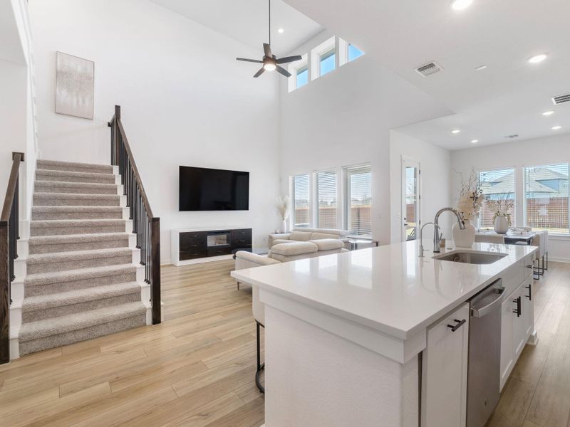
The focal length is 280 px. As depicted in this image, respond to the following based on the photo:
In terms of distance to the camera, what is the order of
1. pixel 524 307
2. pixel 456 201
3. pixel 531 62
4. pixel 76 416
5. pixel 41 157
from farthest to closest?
pixel 456 201 → pixel 41 157 → pixel 531 62 → pixel 524 307 → pixel 76 416

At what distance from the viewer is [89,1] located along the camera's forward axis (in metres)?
5.66

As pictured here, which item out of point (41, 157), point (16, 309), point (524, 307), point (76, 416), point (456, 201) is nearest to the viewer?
point (76, 416)

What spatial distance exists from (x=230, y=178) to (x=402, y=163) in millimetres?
4217

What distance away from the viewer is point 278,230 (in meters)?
8.14

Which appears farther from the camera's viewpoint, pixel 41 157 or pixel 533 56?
pixel 41 157

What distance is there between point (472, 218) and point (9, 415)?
3.57 meters

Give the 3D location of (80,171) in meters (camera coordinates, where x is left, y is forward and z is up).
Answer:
(3.27, 4.59, 0.68)

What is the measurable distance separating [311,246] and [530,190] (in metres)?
6.14

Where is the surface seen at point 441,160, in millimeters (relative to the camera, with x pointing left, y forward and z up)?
(-4144, 7109, 1400)

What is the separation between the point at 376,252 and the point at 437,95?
3070mm

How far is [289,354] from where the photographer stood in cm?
129

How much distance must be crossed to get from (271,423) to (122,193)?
13.3 ft

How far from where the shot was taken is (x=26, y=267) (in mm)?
2830

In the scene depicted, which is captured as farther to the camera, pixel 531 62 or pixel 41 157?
pixel 41 157

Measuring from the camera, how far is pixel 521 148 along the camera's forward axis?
6357 mm

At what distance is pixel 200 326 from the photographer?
288cm

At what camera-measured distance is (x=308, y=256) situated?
141 inches

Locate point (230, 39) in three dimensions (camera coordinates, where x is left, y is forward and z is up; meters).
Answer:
(1.46, 7.56, 4.72)

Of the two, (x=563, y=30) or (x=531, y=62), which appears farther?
(x=531, y=62)

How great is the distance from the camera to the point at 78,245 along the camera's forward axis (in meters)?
3.29

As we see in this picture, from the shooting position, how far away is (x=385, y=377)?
0.90 meters

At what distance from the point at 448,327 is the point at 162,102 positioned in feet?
23.1
